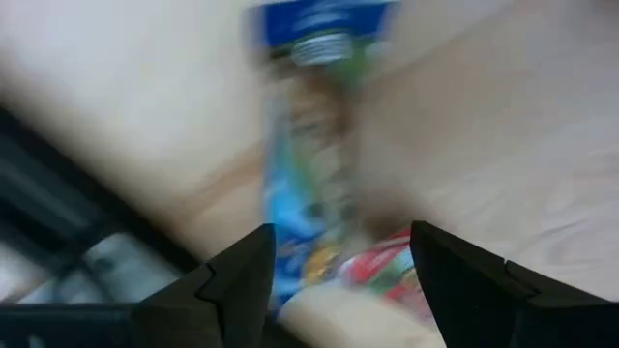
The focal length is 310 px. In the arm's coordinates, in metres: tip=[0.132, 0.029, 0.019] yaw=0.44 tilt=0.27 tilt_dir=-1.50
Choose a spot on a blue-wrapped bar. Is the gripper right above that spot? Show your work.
Blue-wrapped bar: at (309, 193)
Where the gripper would land: (341, 216)
Gap right in the picture ≈ -0.012 m
Gap up in the picture ≈ 0.010 m
Picture right, in the arm's axes = (cos(yaw), sin(yaw)) = (cos(0.44), sin(0.44)) = (0.905, 0.426)
Picture up, in the arm's axes = (-sin(yaw), cos(yaw)) = (-0.426, 0.905)
Move = gap right × picture right + gap up × picture up = -0.012 × (0.905, 0.426) + 0.010 × (-0.426, 0.905) = (-0.015, 0.004) m
Target = tip + move = (0.132, 0.029) + (-0.015, 0.004) = (0.117, 0.033) m
Length of the move = √((-0.015)² + 0.004²) = 0.016 m
Lined up (within 0.02 m)? 0.016 < 0.02, so yes
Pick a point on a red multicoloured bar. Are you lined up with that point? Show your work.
Red multicoloured bar: at (388, 271)
Where the gripper would land: (341, 216)
Gap right in the picture ≈ 0.021 m
Gap up in the picture ≈ -0.030 m
Picture right, in the arm's axes = (cos(yaw), sin(yaw)) = (cos(0.44), sin(0.44)) = (0.905, 0.426)
Picture up, in the arm's axes = (-sin(yaw), cos(yaw)) = (-0.426, 0.905)
Move = gap right × picture right + gap up × picture up = 0.021 × (0.905, 0.426) + (-0.030) × (-0.426, 0.905) = (0.032, -0.018) m
Target = tip + move = (0.132, 0.029) + (0.032, -0.018) = (0.164, 0.011) m
Length of the move = √(0.032² + (-0.018)²) = 0.037 m
Lined up (within 0.02 m)? 0.037 ≥ 0.02, so no
